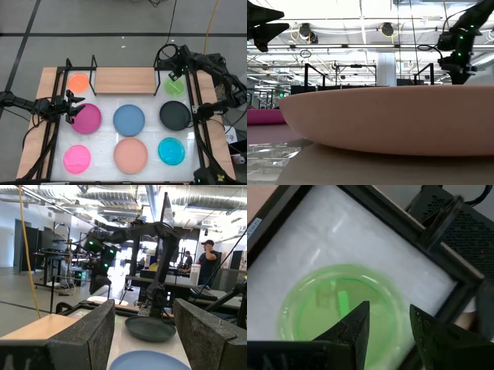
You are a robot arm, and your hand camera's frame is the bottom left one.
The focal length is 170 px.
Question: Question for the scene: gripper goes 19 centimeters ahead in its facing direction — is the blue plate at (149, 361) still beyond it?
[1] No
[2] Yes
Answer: [2]

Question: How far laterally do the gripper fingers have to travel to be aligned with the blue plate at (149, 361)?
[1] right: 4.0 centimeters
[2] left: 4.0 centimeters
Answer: [1]

